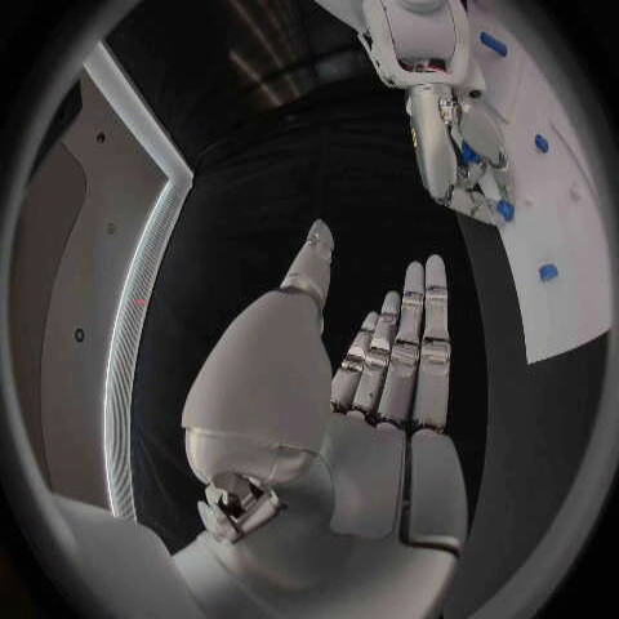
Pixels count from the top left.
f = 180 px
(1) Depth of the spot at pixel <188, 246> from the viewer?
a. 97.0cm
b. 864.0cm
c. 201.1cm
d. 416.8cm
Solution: a
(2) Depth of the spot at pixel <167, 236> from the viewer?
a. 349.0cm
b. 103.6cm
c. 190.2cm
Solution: b
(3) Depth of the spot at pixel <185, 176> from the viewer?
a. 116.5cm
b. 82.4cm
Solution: a
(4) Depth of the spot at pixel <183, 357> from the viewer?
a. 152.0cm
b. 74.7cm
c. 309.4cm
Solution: b
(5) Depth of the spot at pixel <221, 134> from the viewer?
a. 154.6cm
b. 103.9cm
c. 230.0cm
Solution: b
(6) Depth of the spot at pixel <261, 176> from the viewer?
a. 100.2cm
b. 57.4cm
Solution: a
